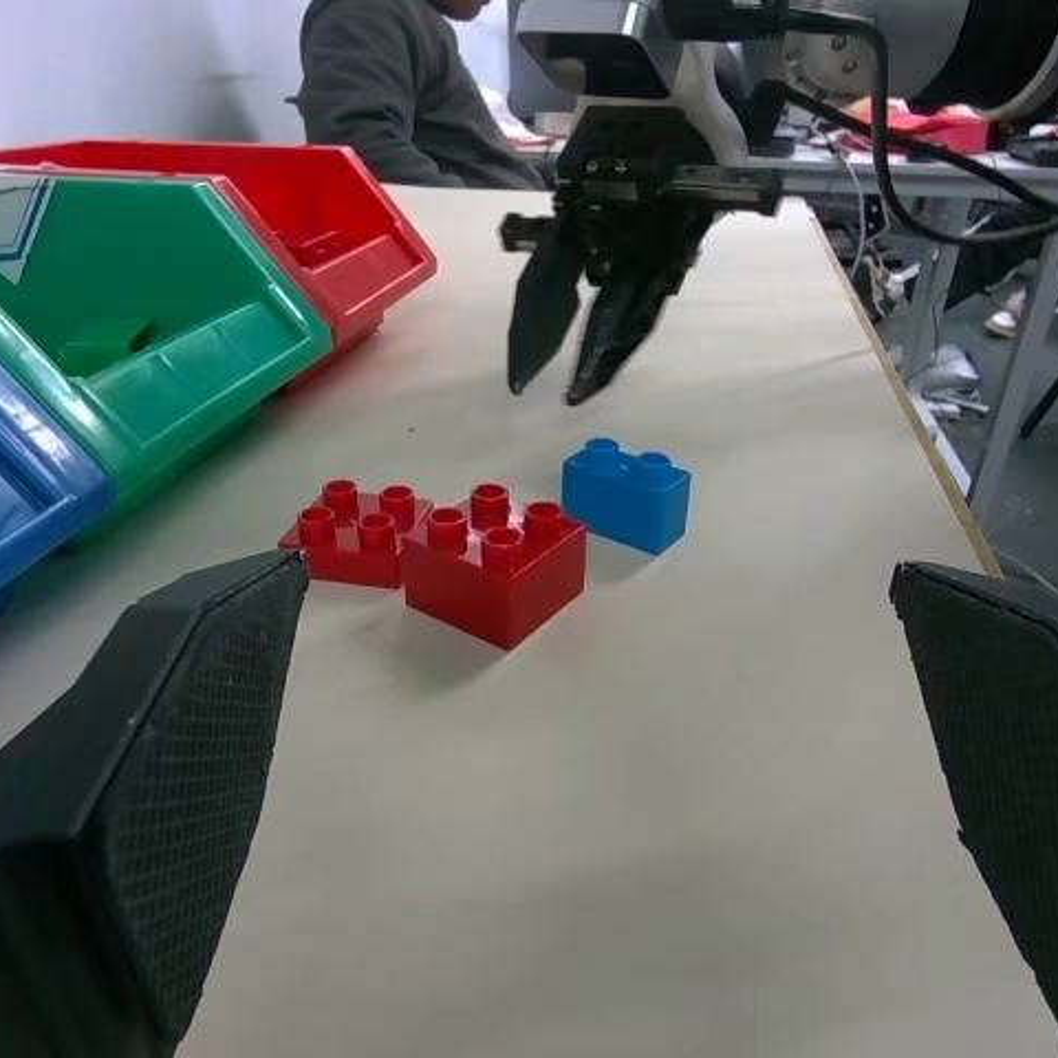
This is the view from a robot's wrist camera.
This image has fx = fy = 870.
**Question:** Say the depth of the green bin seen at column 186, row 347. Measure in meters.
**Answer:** 0.255

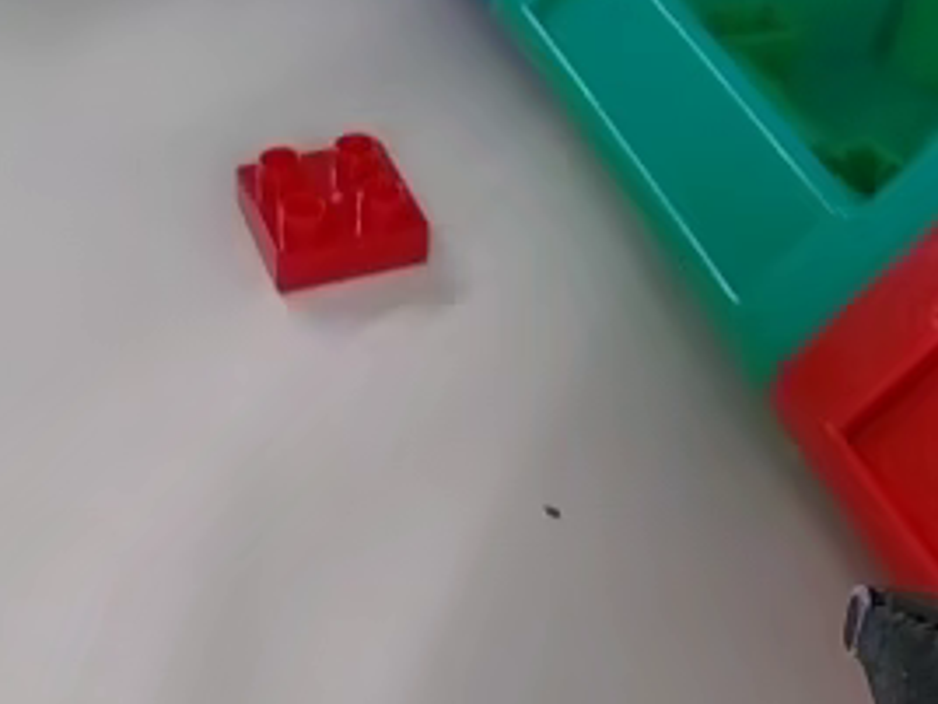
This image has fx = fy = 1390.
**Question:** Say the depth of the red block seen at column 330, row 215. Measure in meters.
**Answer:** 0.276

